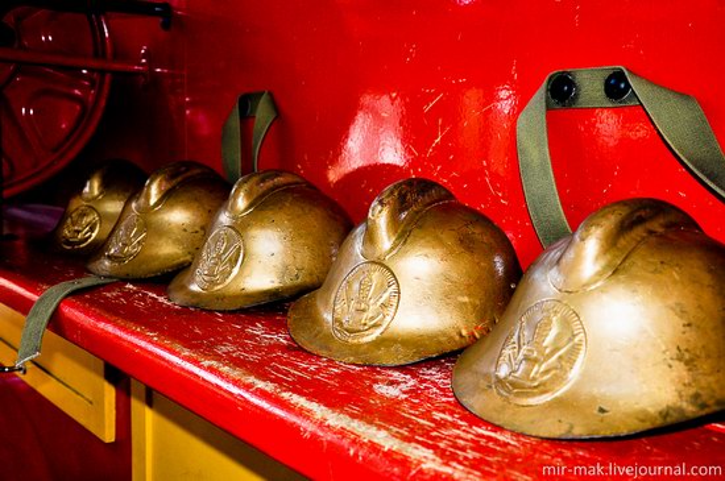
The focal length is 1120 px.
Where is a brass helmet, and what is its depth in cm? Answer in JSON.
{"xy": [409, 282], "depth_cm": 128.0}
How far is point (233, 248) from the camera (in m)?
1.484
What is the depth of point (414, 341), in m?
1.247
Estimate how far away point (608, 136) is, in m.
1.374
